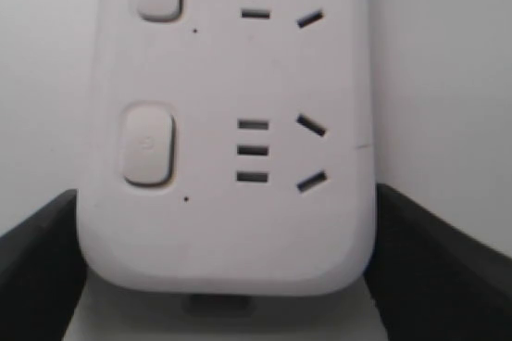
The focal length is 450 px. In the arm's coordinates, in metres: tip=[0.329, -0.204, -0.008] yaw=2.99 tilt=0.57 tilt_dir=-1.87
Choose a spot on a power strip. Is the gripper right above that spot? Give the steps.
Power strip: at (229, 178)
Where the gripper would land: (226, 238)
Offset right in the picture ≈ -0.001 m
Offset up in the picture ≈ 0.014 m
Picture right, in the arm's axes = (cos(yaw), sin(yaw)) = (cos(2.99), sin(2.99)) = (-0.989, 0.151)
Picture up, in the arm's axes = (-sin(yaw), cos(yaw)) = (-0.151, -0.989)
Move = offset right × picture right + offset up × picture up = -0.001 × (-0.989, 0.151) + 0.014 × (-0.151, -0.989) = (-0.001, -0.014) m
Target = tip + move = (0.329, -0.204) + (-0.001, -0.014) = (0.328, -0.218) m
Length of the move = √((-0.001)² + (-0.014)²) = 0.014 m
Lined up (within 0.02 m)? 0.014 < 0.02, so yes
